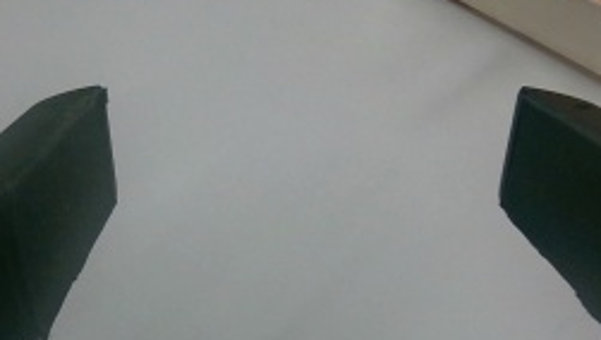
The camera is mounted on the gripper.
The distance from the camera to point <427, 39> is 36.9 cm.
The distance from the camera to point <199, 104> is 29.3 cm.
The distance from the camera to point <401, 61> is 34.9 cm.
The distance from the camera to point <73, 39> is 31.3 cm.
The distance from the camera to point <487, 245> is 26.0 cm.
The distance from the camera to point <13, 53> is 29.6 cm.
